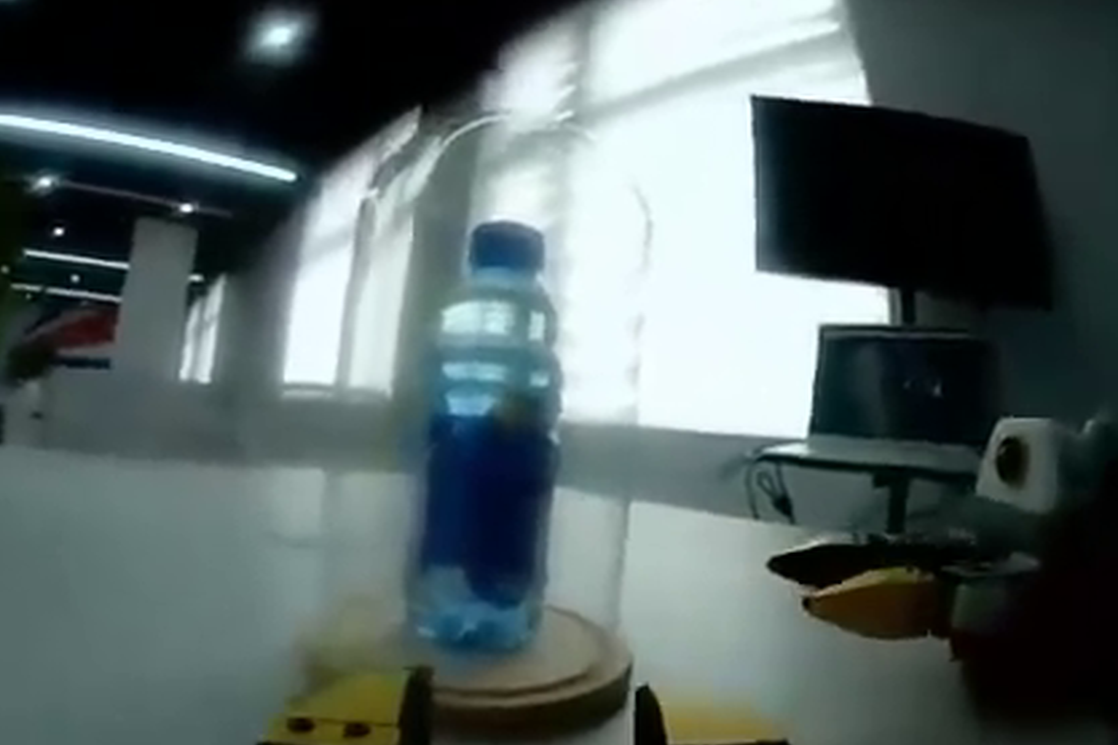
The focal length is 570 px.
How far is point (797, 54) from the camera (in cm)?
133.7
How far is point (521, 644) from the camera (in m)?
0.270
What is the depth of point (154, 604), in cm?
27.9
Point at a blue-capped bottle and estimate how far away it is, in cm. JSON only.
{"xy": [491, 467], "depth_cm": 25.7}
